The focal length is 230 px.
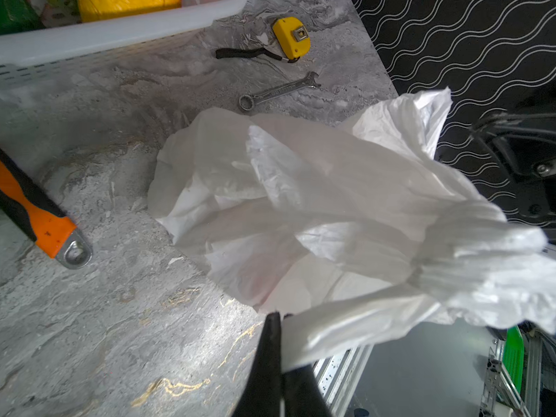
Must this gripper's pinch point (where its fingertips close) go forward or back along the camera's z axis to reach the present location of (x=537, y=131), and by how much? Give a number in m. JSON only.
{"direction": "forward", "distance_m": 0.044}

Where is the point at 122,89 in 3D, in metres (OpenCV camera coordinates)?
(-0.169, -0.122, 0.252)

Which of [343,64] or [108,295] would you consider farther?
[343,64]

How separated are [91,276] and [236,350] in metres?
0.17

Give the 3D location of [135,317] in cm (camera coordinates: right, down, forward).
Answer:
(-14.2, 10.1, 24.3)

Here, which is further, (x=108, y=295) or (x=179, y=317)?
(x=179, y=317)

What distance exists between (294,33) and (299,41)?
0.048 ft

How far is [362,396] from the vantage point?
38.5cm

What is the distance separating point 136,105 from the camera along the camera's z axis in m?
0.26

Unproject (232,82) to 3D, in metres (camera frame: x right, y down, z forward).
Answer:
(-0.063, -0.166, 0.322)

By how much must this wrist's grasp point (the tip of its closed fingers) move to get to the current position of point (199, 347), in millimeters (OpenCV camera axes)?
(-89, 99, 175)

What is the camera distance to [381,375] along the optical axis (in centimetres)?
41.4

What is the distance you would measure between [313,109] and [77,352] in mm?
412

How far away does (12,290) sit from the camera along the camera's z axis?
20.2 cm

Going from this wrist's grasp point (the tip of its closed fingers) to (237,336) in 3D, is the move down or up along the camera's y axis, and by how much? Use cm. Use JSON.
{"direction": "down", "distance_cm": 9.9}

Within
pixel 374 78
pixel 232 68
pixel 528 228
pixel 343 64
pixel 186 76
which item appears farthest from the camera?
pixel 374 78

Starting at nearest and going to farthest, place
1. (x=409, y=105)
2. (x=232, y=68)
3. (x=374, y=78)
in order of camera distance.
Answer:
(x=409, y=105), (x=232, y=68), (x=374, y=78)

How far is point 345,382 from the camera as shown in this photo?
0.37m

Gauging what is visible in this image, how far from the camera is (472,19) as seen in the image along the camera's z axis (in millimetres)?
422

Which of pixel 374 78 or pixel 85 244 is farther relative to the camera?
pixel 374 78

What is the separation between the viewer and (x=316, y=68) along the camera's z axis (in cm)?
41.1

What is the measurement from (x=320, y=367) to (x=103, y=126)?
1.306ft

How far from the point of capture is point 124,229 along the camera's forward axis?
0.24m

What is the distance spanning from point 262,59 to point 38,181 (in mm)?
306

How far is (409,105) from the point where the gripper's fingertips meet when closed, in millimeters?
151

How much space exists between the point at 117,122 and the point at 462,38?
2.072 ft

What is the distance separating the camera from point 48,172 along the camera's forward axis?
0.22 m
